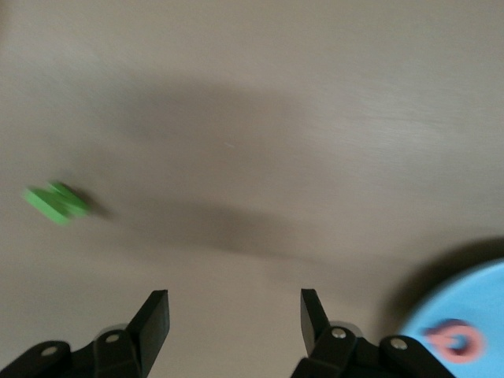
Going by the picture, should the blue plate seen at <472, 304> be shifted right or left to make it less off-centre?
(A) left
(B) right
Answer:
(A)
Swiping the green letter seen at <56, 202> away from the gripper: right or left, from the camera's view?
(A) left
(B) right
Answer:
(A)
